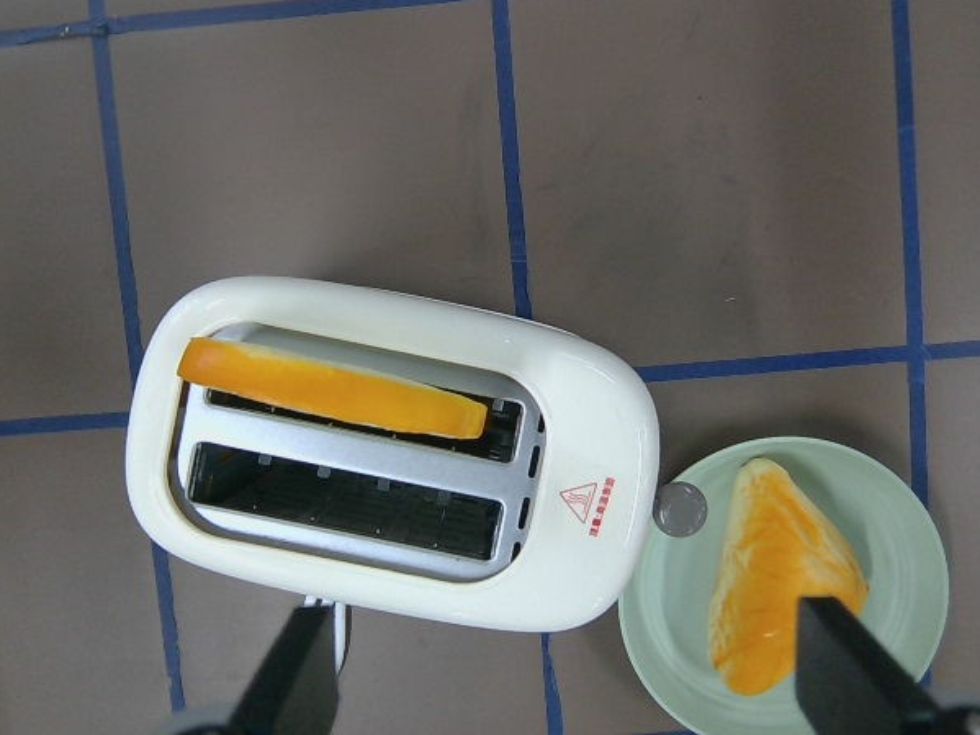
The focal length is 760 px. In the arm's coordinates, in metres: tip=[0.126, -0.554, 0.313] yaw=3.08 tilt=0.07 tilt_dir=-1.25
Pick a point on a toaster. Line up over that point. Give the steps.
Toaster: pixel (512, 526)
Where the gripper would land: (544, 472)
Offset right in the image ~ -0.014 m
Offset up in the image ~ -0.024 m
Image right, in the arm's axes = (cos(yaw), sin(yaw)) = (cos(3.08), sin(3.08)) = (-0.998, 0.062)
Image up, in the arm's axes = (-sin(yaw), cos(yaw)) = (-0.062, -0.998)
Move = offset right * image right + offset up * image up = -0.014 * (-0.998, 0.062) + (-0.024) * (-0.062, -0.998) = (0.015, 0.023) m
Goal = tip + move = (0.126, -0.554) + (0.015, 0.023) = (0.141, -0.531) m
Distance to move = sqrt(0.015**2 + 0.023**2) = 0.027 m
Already lined up (within 0.02 m)? 0.027 >= 0.02, so no
